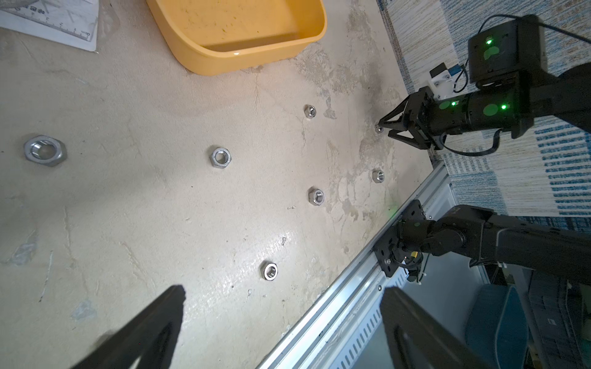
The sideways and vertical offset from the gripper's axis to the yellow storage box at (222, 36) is 0.09 metres left and 0.12 metres up.
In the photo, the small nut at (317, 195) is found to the right of the gripper.
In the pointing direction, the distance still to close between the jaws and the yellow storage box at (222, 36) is 0.28 metres.
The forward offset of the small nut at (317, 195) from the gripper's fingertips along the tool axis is 0.24 metres.
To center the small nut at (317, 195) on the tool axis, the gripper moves 0.05 metres right and 0.09 metres down.
